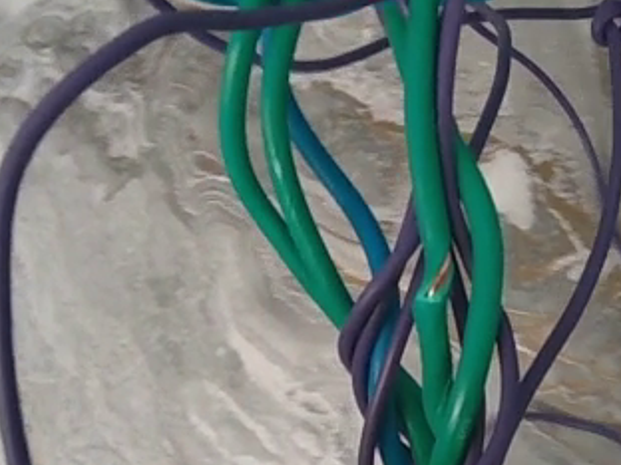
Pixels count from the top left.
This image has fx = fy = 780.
Query: Is pixel (355, 273) nearer than 19 inches to the camera or not? Yes or no?
Result: Yes.
Query: How far is pixel (556, 293) to pixel (247, 247) in inches? A rough figure will do.
Result: 4 inches.
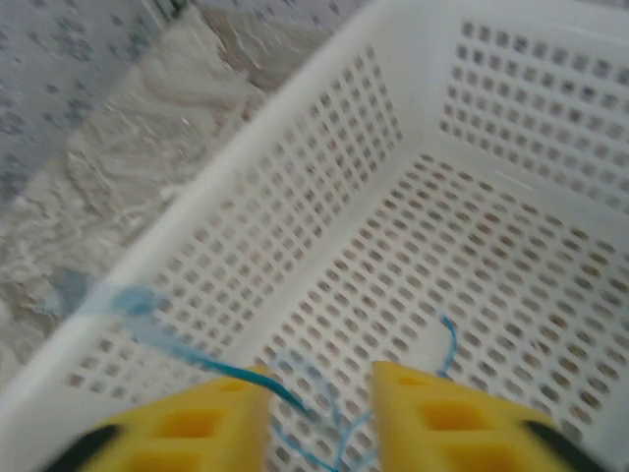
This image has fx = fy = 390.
Query: Is pixel (305, 140) nearer than 12 inches to the camera or not? Yes or no?
Result: Yes.
Query: How far is pixel (385, 92) to pixel (305, 140) in inches? A rough figure will do.
Result: 3 inches.
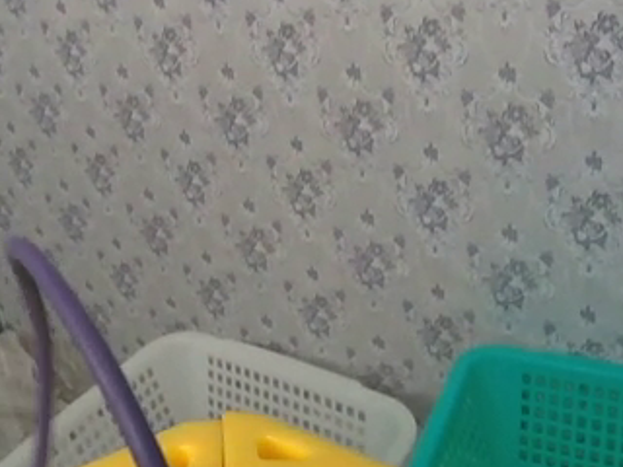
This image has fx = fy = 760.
Query: Is pixel (458, 448) nearer than 10 inches to the camera or not? Yes or no?
Result: No.
Query: How far is pixel (164, 146) to pixel (254, 100) in inches? A rough figure will do.
Result: 5 inches.
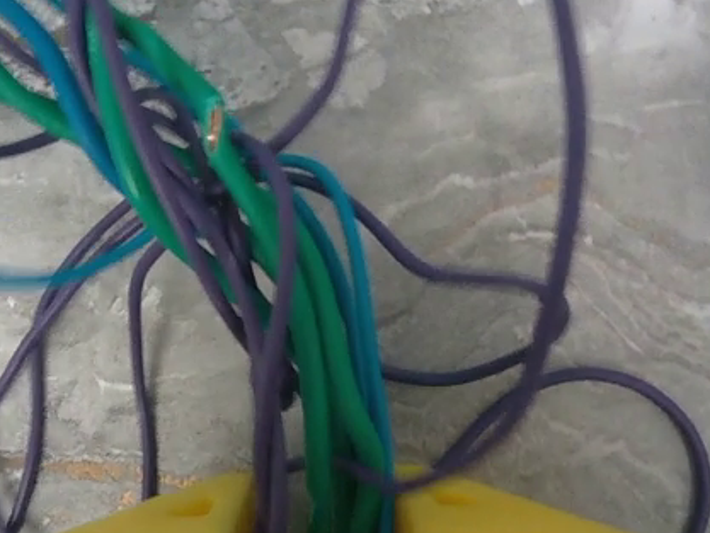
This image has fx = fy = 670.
Query: Is pixel (218, 121) nearer than 1 inch to the camera or not? Yes or no?
Result: No.
Query: How far is pixel (254, 68) to pixel (317, 418) in inches? A rough figure will do.
Result: 2 inches.
